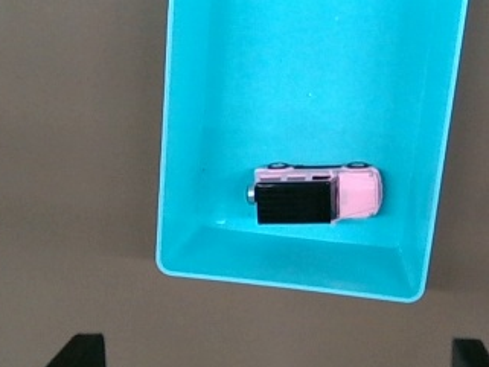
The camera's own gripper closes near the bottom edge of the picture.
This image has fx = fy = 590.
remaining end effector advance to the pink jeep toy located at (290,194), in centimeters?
about 39 cm
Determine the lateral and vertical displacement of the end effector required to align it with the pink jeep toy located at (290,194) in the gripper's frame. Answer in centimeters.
left: 2 cm, down: 4 cm
